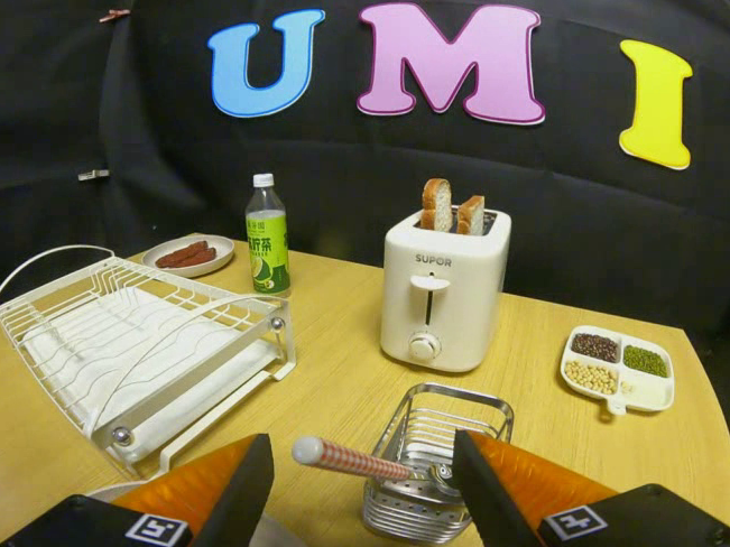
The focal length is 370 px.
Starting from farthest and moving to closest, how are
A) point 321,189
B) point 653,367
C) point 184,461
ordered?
point 321,189 > point 653,367 > point 184,461

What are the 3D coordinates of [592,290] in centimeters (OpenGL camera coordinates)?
(45.6, -3.4, -63.5)

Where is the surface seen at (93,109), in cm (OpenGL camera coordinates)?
(-83.1, 59.9, -78.3)

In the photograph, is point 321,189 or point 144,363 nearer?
point 144,363

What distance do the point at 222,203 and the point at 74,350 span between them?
575mm

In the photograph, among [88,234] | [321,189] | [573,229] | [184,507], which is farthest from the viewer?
[88,234]

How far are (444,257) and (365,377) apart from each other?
0.18 metres

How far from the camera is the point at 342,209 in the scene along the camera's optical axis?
2.432 feet

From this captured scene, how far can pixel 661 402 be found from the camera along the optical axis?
28.7cm

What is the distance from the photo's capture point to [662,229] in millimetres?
534

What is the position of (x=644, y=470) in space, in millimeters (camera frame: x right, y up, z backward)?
(264, -206, -217)

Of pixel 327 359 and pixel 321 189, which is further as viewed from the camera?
pixel 321 189

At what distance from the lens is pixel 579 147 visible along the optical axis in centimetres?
53.5

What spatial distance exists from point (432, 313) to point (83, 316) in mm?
546

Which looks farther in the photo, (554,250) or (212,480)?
(554,250)

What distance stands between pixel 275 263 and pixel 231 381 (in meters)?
0.23

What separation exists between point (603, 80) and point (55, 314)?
3.523 feet

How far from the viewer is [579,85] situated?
0.48 metres

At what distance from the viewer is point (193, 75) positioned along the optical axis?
724mm

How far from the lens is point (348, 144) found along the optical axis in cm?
67.5

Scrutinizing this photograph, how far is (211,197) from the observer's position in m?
0.87

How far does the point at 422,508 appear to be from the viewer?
0.562 feet

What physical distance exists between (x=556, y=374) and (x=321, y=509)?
309 mm
